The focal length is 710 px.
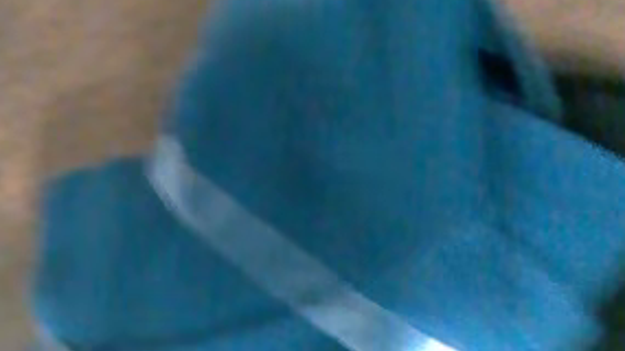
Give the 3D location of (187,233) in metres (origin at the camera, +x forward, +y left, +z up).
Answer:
(0.188, 0.034, -0.016)

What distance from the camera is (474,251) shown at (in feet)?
0.526

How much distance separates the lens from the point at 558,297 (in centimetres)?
16.5

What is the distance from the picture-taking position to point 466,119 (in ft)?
0.531

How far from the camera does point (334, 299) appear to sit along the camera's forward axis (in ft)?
0.545

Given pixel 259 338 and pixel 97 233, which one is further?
pixel 97 233

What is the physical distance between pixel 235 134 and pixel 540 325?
0.281 feet

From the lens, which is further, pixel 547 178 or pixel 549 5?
pixel 549 5

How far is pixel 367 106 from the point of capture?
17.3cm

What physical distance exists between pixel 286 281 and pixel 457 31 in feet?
0.222

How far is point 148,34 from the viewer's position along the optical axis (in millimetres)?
261

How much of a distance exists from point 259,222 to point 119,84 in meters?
0.114

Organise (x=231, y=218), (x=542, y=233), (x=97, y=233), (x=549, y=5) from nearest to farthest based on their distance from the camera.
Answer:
(x=542, y=233), (x=231, y=218), (x=97, y=233), (x=549, y=5)

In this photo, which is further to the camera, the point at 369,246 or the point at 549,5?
the point at 549,5

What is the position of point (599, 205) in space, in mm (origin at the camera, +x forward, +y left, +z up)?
(163, -60, -7)

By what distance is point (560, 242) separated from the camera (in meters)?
0.162

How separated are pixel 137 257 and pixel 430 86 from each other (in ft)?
0.290

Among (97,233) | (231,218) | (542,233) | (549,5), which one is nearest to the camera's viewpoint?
(542,233)

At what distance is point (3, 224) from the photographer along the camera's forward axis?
0.274 m

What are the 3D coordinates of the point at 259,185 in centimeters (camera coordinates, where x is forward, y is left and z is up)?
(18.1, 1.4, -0.3)

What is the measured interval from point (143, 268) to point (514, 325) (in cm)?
9.4

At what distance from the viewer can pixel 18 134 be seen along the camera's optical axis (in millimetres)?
274

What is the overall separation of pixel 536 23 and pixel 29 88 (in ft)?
0.599
